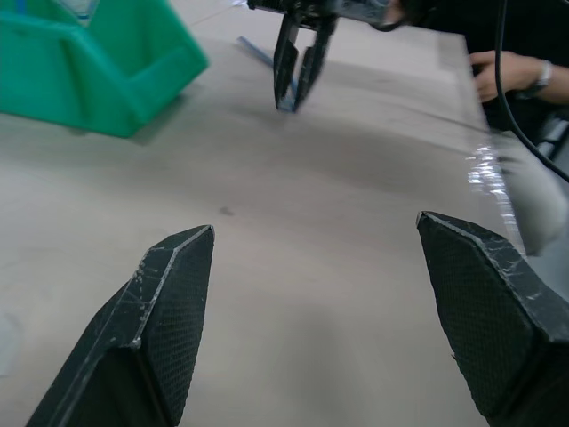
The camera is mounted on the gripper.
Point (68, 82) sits 23.3 cm from the camera.
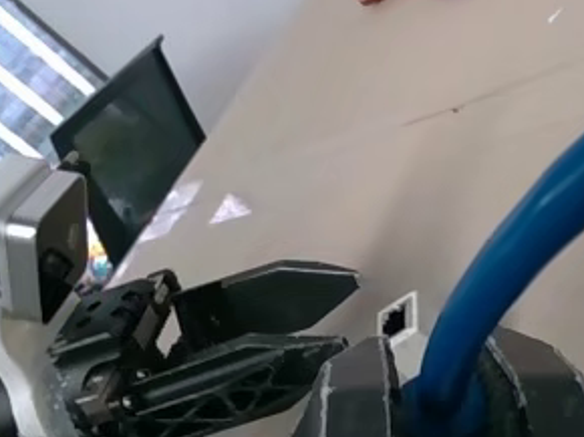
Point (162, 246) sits 60.7 cm from the camera.
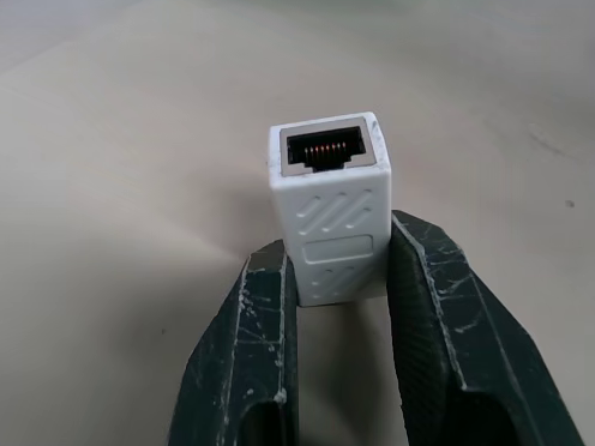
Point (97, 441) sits 7.7 cm from the camera.
